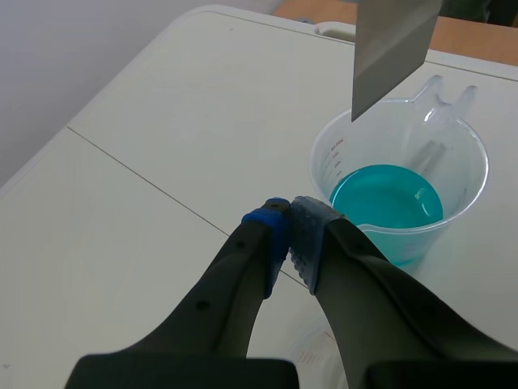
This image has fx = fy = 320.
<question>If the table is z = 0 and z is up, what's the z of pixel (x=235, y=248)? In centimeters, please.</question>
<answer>16.6 cm</answer>
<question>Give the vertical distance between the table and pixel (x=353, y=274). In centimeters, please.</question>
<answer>16.0 cm</answer>
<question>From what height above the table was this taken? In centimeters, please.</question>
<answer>24.8 cm</answer>
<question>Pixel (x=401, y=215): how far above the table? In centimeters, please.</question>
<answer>2.0 cm</answer>
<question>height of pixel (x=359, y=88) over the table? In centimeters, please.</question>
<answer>15.6 cm</answer>
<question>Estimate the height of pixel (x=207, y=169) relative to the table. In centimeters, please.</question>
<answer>0.0 cm</answer>
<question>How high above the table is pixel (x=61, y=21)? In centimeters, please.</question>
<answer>5.4 cm</answer>
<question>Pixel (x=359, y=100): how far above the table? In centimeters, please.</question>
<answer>15.0 cm</answer>
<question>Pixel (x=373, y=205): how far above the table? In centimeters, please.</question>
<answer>2.0 cm</answer>
